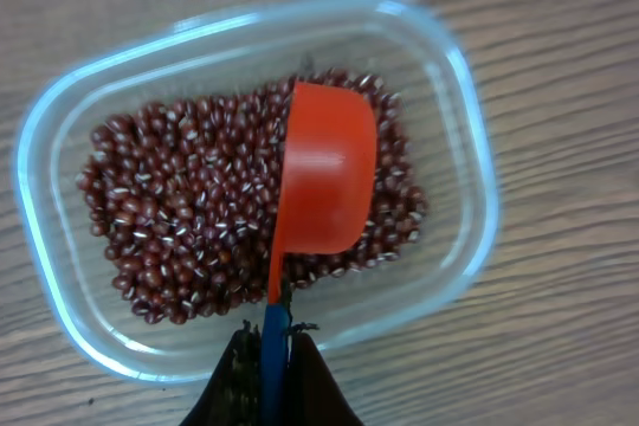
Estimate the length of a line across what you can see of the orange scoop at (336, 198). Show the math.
True size ≈ 2.9 cm
Edges: (281, 192), (369, 203)
Size in pixels = √((369 - 281)² + (203 - 192)²) = 89 px
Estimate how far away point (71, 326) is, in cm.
19.8
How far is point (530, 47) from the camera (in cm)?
20.8
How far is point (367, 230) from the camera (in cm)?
16.9
